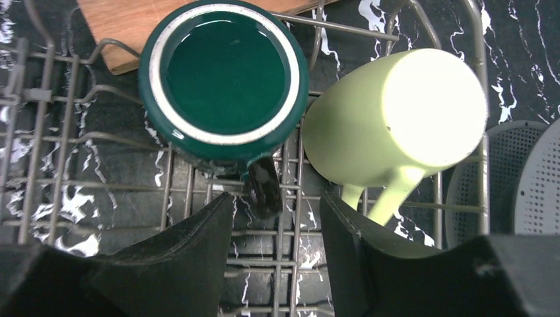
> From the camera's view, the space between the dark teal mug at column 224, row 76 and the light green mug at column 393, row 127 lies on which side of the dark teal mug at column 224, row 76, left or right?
Right
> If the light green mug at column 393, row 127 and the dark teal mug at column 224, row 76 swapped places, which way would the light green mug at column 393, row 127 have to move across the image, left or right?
Left
